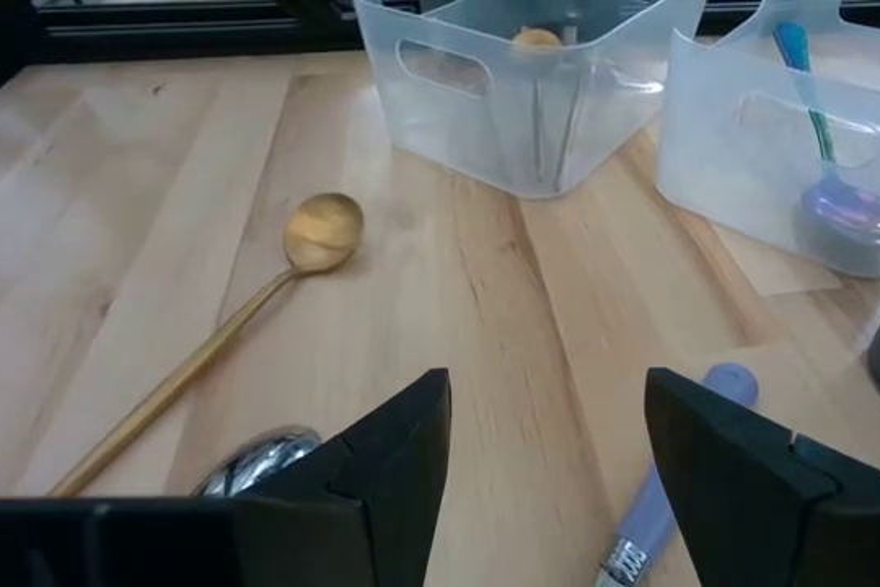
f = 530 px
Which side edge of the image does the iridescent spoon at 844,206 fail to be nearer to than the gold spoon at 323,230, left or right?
Left.

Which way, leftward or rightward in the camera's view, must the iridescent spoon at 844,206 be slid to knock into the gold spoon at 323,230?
Leftward.

